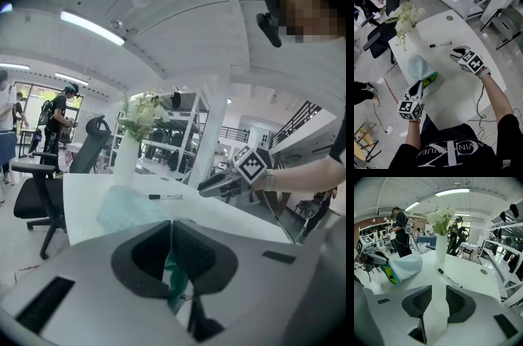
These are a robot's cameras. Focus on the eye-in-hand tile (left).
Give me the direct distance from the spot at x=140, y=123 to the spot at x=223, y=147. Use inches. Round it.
282 in

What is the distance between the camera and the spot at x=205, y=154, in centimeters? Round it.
156 cm

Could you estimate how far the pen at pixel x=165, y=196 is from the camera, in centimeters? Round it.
37 cm

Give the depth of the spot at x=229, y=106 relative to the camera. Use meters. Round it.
5.66 m

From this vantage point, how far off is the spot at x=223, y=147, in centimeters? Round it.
634 cm

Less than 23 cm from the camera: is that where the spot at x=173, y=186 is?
no

